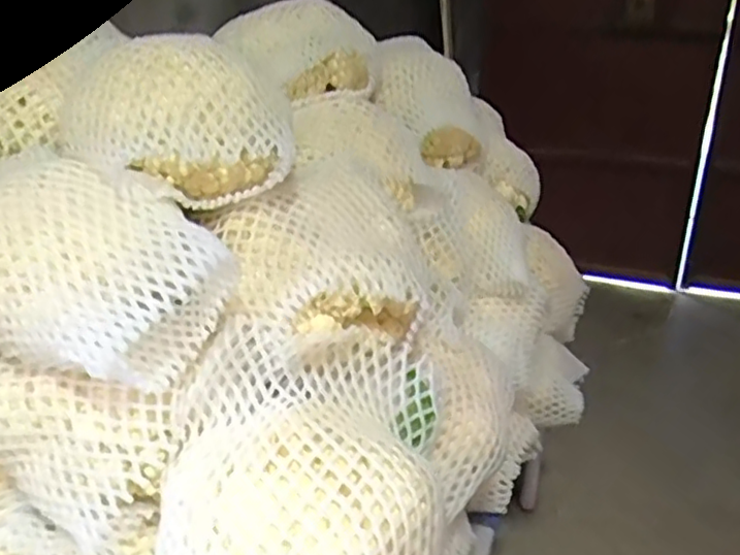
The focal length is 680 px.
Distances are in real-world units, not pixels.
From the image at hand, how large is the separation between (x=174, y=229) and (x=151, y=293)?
0.054m

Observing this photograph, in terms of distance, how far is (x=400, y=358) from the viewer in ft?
1.722

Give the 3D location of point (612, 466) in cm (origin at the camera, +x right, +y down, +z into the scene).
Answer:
(53.0, 41.4, 147.7)

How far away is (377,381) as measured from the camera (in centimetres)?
51.9

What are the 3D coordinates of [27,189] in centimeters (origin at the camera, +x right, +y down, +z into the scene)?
(-24.4, -6.3, 48.0)

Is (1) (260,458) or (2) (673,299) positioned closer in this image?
(1) (260,458)

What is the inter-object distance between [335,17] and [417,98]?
150 mm

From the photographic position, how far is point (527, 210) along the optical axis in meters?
1.018

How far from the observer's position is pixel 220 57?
21.86 inches

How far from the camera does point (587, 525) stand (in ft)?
4.169

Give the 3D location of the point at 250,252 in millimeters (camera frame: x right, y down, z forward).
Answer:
(-93, -20, 523)

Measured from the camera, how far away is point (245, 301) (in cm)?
49.4

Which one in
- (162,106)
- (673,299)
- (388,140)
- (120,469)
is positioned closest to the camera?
(120,469)

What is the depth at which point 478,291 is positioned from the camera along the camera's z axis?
745mm

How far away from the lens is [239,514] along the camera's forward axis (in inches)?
15.78

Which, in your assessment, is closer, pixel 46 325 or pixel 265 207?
pixel 46 325

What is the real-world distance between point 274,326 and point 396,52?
0.503 meters

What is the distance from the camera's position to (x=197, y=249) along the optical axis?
44.3 cm

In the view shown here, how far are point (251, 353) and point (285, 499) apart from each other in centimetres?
11.0

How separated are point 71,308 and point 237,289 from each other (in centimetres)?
11.8

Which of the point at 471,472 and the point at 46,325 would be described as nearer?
the point at 46,325

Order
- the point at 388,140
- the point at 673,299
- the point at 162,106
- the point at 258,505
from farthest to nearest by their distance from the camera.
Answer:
the point at 673,299, the point at 388,140, the point at 162,106, the point at 258,505

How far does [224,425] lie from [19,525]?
0.182 meters
